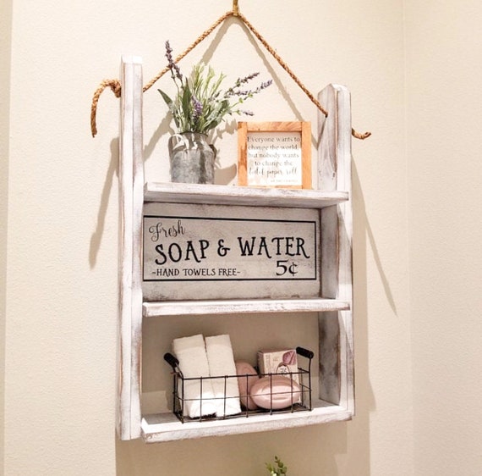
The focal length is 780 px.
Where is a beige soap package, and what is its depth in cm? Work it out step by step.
Location: (279, 362)
Opposite edges: (258, 358), (297, 366)
Size in pixels = sqrt((297 - 258)^2 + (366 - 358)^2) = 40 px
Physical size ≈ 7.3 cm
Depth = focal length * physical size / size in pixels = 780 * 7.3 / 40 = 142.3 cm
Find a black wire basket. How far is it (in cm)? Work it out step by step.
Location: (272, 395)
Opposite edges: (172, 396), (309, 386)
Size in pixels = sqrt((309 - 172)^2 + (396 - 386)^2) = 137 px
Physical size ≈ 24.3 cm
Depth = focal length * physical size / size in pixels = 780 * 24.3 / 137 = 138.4 cm
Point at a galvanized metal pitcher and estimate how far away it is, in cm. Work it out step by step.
Location: (191, 158)
Opposite edges: (181, 134), (201, 183)
Size in pixels = sqrt((201 - 181)^2 + (183 - 134)^2) = 53 px
Physical size ≈ 9.1 cm
Depth = focal length * physical size / size in pixels = 780 * 9.1 / 53 = 133.9 cm
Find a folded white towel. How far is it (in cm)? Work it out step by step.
Location: (194, 371)
Opposite edges: (188, 337), (201, 415)
Size in pixels = sqrt((201 - 188)^2 + (415 - 337)^2) = 79 px
Physical size ≈ 13.6 cm
Depth = focal length * physical size / size in pixels = 780 * 13.6 / 79 = 134.3 cm
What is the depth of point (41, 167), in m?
1.354
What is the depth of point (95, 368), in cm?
136.5
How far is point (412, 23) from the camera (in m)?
1.593
